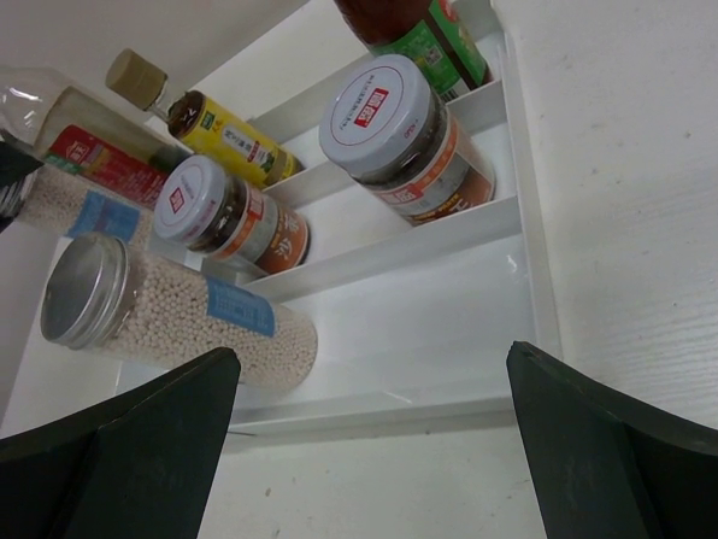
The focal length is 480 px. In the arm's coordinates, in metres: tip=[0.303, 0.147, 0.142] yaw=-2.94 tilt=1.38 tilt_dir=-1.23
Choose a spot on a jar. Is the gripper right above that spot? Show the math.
Jar: pixel (387, 129)
Where the gripper would land: (494, 406)
Gap right in the image ≈ -0.007 m
Gap up in the image ≈ 0.116 m
Image right, in the arm's axes = (cos(yaw), sin(yaw)) = (cos(-2.94), sin(-2.94)) = (-0.980, -0.200)
Image up, in the arm's axes = (-sin(yaw), cos(yaw)) = (0.200, -0.980)
Move = gap right × image right + gap up × image up = -0.007 × (-0.980, -0.200) + 0.116 × (0.200, -0.980) = (0.030, -0.112) m
Goal = tip + move = (0.303, 0.147) + (0.030, -0.112) = (0.333, 0.035) m
Distance to move = √(0.030² + (-0.112)²) = 0.116 m
Lined up (within 0.02 m)? 0.116 ≥ 0.02, so no
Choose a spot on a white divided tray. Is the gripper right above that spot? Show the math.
White divided tray: pixel (418, 310)
Where the gripper would land: (494, 406)
Gap right in the image ≈ -0.053 m
Gap up in the image ≈ 0.072 m
Image right, in the arm's axes = (cos(yaw), sin(yaw)) = (cos(-2.94), sin(-2.94)) = (-0.980, -0.200)
Image up, in the arm's axes = (-sin(yaw), cos(yaw)) = (0.200, -0.980)
Move = gap right × image right + gap up × image up = -0.053 × (-0.980, -0.200) + 0.072 × (0.200, -0.980) = (0.066, -0.060) m
Goal = tip + move = (0.303, 0.147) + (0.066, -0.060) = (0.369, 0.087) m
Distance to move = √(0.066² + (-0.060)²) = 0.089 m
Lined up (within 0.02 m)? 0.089 ≥ 0.02, so no
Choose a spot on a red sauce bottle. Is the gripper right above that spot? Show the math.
Red sauce bottle: pixel (424, 30)
Where the gripper would land: (494, 406)
Gap right in the image ≈ 0.009 m (as if seen from straight overhead; perspective puts the point's pixel left of the landing spot)
Gap up in the image ≈ 0.192 m
Image right, in the arm's axes = (cos(yaw), sin(yaw)) = (cos(-2.94), sin(-2.94)) = (-0.980, -0.200)
Image up, in the arm's axes = (-sin(yaw), cos(yaw)) = (0.200, -0.980)
Move = gap right × image right + gap up × image up = 0.009 × (-0.980, -0.200) + 0.192 × (0.200, -0.980) = (0.030, -0.190) m
Goal = tip + move = (0.303, 0.147) + (0.030, -0.190) = (0.333, -0.043) m
Distance to move = √(0.030² + (-0.190)²) = 0.192 m
Lined up (within 0.02 m)? 0.192 ≥ 0.02, so no
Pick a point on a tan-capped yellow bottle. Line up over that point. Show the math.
Tan-capped yellow bottle: pixel (201, 123)
Where the gripper would land: (494, 406)
Gap right in the image ≈ -0.154 m
Gap up in the image ≈ 0.201 m
Image right, in the arm's axes = (cos(yaw), sin(yaw)) = (cos(-2.94), sin(-2.94)) = (-0.980, -0.200)
Image up, in the arm's axes = (-sin(yaw), cos(yaw)) = (0.200, -0.980)
Move = gap right × image right + gap up × image up = -0.154 × (-0.980, -0.200) + 0.201 × (0.200, -0.980) = (0.191, -0.166) m
Goal = tip + move = (0.303, 0.147) + (0.191, -0.166) = (0.494, -0.019) m
Distance to move = √(0.191² + (-0.166)²) = 0.253 m
Already lined up (within 0.02 m)? 0.253 ≥ 0.02, so no
